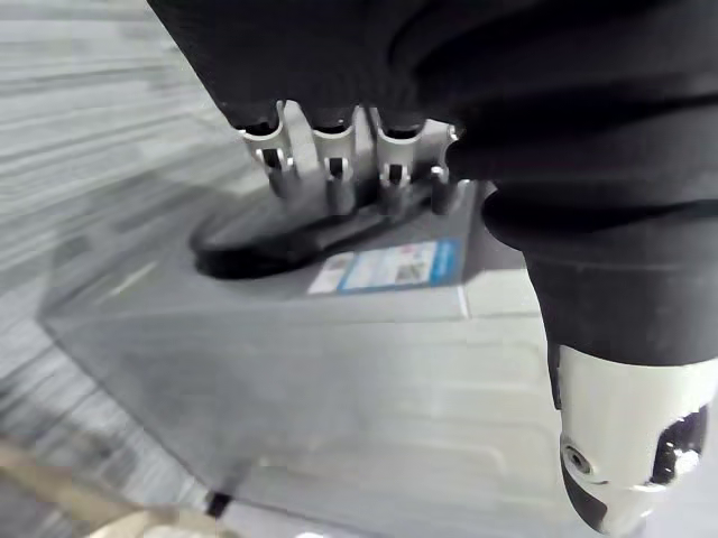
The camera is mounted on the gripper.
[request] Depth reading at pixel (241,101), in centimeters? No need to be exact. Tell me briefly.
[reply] 9 cm, roughly.
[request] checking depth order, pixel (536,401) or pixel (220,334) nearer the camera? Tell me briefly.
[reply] Pretty sure it's pixel (536,401).
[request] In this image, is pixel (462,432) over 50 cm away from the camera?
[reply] no
